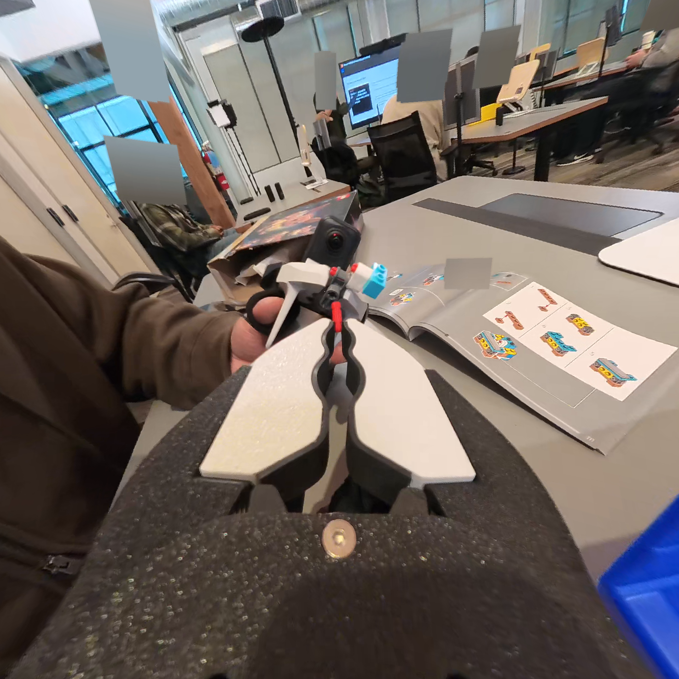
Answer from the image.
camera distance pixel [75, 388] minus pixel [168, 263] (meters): -1.623
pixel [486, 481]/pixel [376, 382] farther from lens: pixel [376, 382]
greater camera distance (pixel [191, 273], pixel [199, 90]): pixel [199, 90]
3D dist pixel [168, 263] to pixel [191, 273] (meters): 0.149
